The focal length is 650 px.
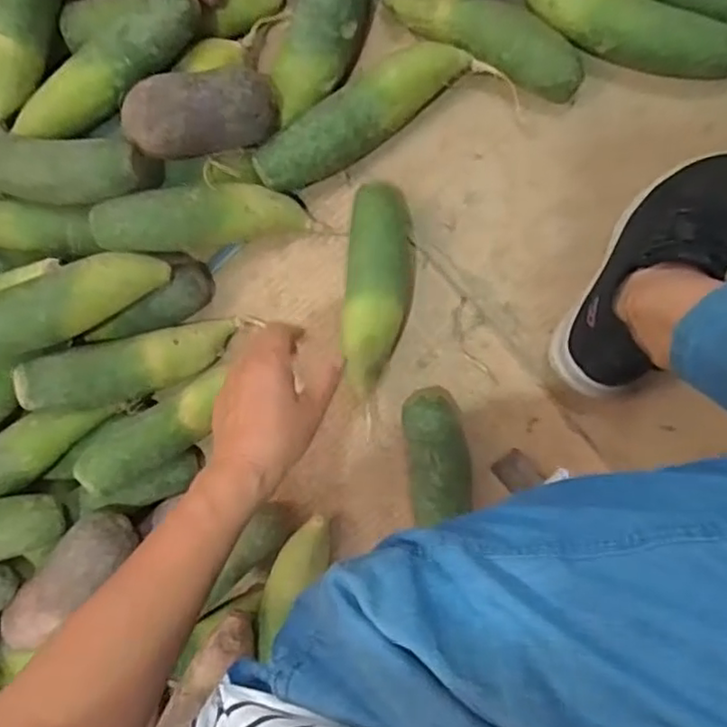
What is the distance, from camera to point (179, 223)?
587 millimetres

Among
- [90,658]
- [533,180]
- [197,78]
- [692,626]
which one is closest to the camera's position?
[692,626]

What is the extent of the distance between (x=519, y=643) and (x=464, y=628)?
0.02m

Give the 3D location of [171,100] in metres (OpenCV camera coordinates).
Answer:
(-0.163, -0.224, 0.554)

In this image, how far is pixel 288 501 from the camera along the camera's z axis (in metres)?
0.66

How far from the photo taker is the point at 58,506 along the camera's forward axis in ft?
1.97

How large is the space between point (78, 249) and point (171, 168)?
11.8 cm

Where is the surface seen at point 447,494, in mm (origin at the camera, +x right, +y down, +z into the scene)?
(77, 120, 594)

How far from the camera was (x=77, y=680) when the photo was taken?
299 millimetres

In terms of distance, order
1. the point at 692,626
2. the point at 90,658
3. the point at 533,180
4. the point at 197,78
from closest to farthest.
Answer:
the point at 692,626 < the point at 90,658 < the point at 197,78 < the point at 533,180

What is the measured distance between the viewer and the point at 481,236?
622mm

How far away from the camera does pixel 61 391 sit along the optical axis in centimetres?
57.4

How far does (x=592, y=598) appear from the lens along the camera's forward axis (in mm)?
255

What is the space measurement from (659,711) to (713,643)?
30 mm

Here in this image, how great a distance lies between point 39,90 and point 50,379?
0.861ft

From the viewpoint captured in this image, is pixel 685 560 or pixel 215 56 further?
pixel 215 56

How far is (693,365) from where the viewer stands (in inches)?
16.57

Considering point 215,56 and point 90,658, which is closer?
point 90,658

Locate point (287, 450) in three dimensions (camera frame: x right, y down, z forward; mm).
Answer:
(-49, 56, 418)

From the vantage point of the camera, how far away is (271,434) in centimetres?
41.5

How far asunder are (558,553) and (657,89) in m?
0.50

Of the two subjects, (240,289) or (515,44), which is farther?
(240,289)

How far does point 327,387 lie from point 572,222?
0.30 meters
